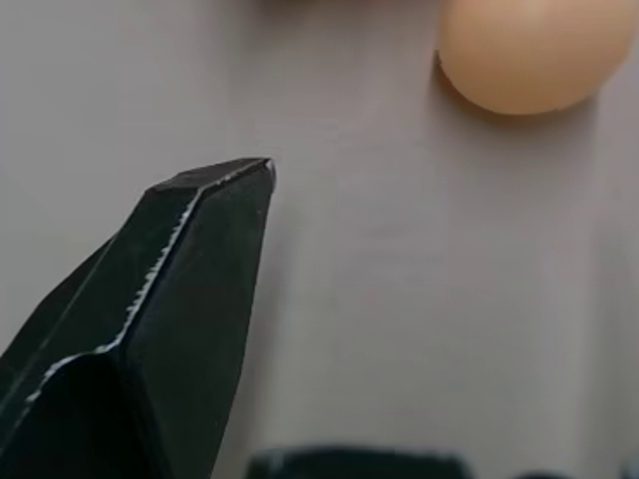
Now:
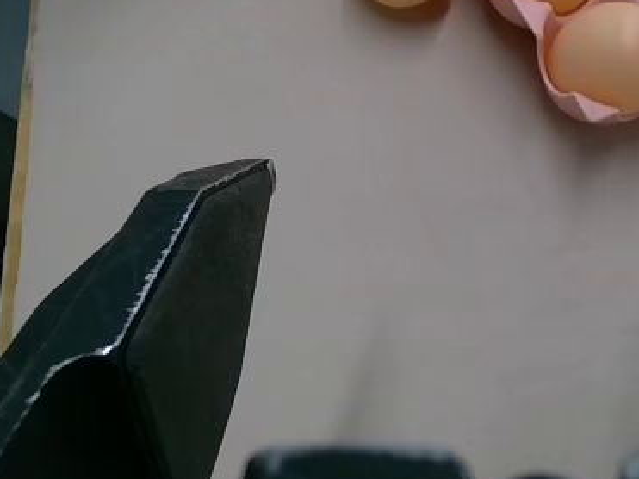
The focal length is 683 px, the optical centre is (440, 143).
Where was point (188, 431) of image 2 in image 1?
on the gripper
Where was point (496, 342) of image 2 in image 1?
hidden
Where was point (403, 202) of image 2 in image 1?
out of view
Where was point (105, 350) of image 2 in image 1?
on the gripper
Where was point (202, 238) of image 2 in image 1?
on the gripper
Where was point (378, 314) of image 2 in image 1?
out of view
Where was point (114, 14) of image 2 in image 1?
out of view
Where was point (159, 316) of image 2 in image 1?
on the gripper
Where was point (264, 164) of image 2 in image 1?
on the gripper
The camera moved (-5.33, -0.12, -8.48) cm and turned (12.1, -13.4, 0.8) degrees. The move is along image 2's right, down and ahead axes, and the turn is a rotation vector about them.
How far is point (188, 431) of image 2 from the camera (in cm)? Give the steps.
In image 1: it moves with the camera, so can't triangulate
Estimated depth ≈ 6.7 cm
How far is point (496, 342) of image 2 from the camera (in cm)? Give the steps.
In image 1: hidden, so can't triangulate
Estimated depth ≈ 19.4 cm
